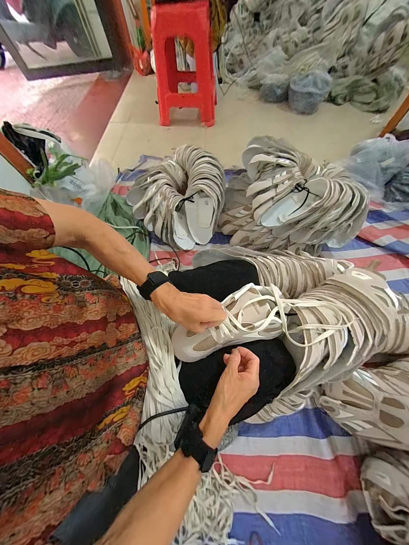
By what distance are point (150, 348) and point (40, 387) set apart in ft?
0.595

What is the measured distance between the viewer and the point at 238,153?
1199mm

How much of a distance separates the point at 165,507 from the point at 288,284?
0.488 metres

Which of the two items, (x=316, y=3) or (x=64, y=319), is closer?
(x=64, y=319)

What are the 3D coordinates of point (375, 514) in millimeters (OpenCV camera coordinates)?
(419, 595, 443)

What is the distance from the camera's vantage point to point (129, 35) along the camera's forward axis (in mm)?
1397

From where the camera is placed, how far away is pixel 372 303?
369mm

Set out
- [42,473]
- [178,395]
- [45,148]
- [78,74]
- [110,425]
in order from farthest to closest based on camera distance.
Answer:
[78,74] → [45,148] → [178,395] → [110,425] → [42,473]

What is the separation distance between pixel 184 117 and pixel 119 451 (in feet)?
5.595

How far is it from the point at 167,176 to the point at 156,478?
96.5 cm

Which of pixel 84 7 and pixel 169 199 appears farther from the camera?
pixel 84 7

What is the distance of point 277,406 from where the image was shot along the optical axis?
47.5cm

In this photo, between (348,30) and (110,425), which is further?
(348,30)

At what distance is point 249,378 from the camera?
30.3cm

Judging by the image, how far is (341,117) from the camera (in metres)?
1.266

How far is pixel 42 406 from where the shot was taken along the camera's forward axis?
170 mm

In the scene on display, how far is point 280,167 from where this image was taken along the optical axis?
68.4 centimetres

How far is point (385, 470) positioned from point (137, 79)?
8.299 feet

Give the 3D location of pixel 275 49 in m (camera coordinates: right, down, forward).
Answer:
(0.547, -1.724, 1.396)

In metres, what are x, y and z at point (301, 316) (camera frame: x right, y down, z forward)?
(0.197, 0.090, 0.367)

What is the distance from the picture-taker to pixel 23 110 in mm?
1454

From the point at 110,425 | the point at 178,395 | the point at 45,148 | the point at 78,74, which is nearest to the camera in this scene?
the point at 110,425

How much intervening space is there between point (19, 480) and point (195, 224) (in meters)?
0.792
